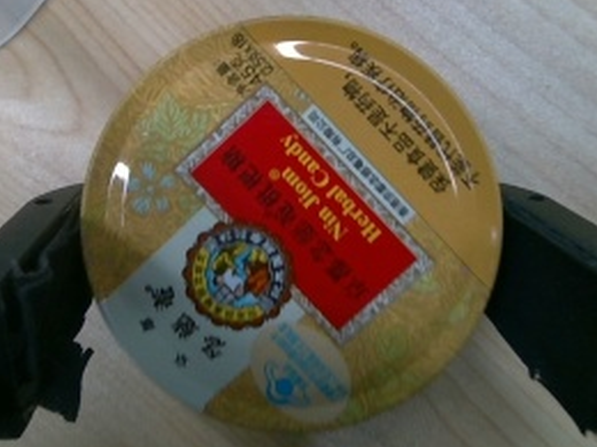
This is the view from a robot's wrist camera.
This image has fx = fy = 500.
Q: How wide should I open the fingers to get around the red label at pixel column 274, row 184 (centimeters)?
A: About 1.4 cm.
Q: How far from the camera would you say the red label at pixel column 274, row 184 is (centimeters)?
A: About 8.3 cm.
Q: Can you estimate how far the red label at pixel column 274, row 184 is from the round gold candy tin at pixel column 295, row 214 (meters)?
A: About 0.006 m.
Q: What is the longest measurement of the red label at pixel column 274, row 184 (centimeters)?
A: About 3.6 cm.
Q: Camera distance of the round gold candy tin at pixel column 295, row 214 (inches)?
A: About 3.3 in.
